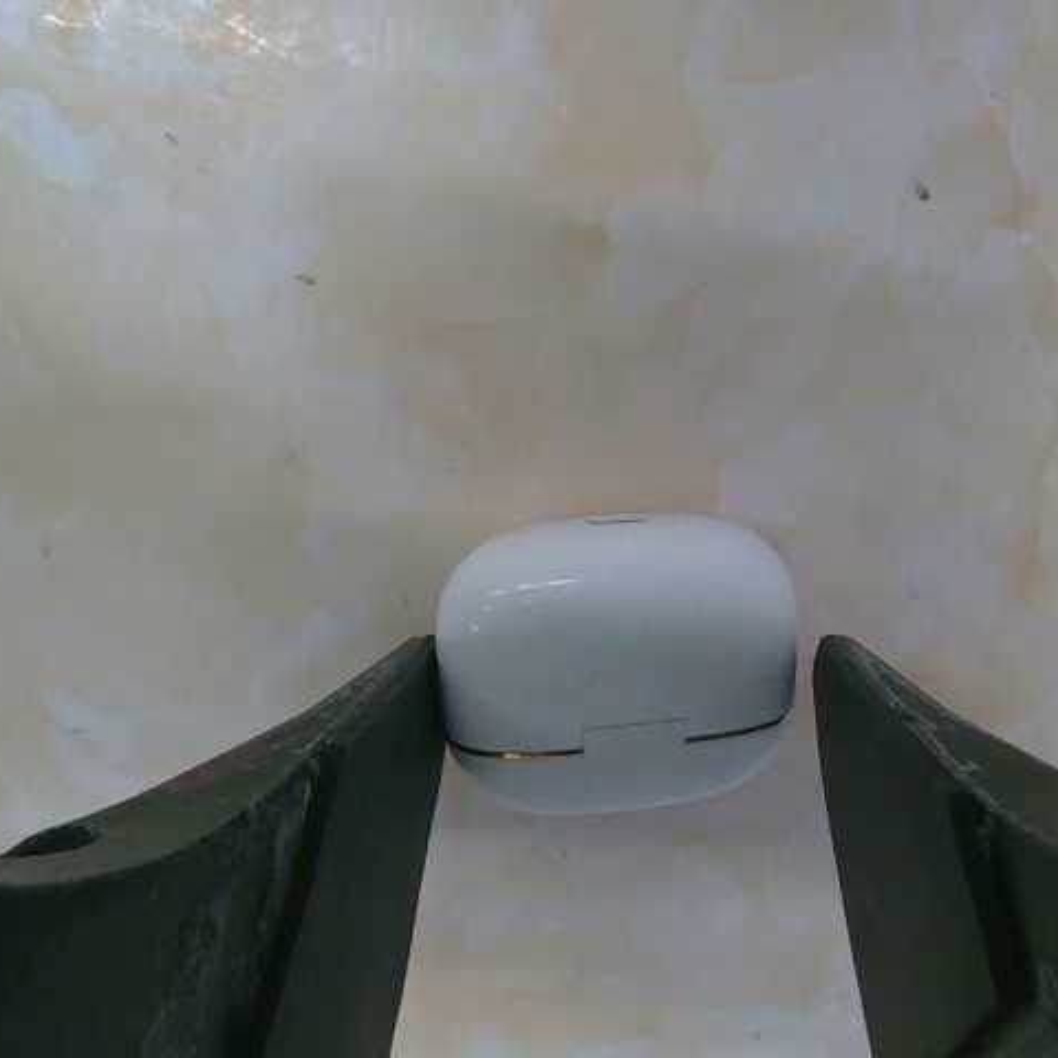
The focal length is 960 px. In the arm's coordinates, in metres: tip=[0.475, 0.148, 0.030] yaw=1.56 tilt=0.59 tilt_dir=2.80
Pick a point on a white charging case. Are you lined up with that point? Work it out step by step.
White charging case: pixel (618, 616)
Spot straight below the gripper: (629, 667)
Error right in the image: about -0.003 m
Error up in the image: about 0.012 m
Image right, in the arm's axes = (cos(yaw), sin(yaw)) = (cos(1.56), sin(1.56)) = (0.011, 1.000)
Image up, in the arm's axes = (-sin(yaw), cos(yaw)) = (-1.000, 0.011)
Move = error right * image right + error up * image up = -0.003 * (0.011, 1.000) + 0.012 * (-1.000, 0.011) = (-0.012, -0.003) m
New position = tip + move = (0.475, 0.148) + (-0.012, -0.003) = (0.463, 0.145) m
Distance to move = sqrt((-0.012)^2 + (-0.003)^2) = 0.012 m
Lined up (within 0.02 m)? 0.012 < 0.02, so yes
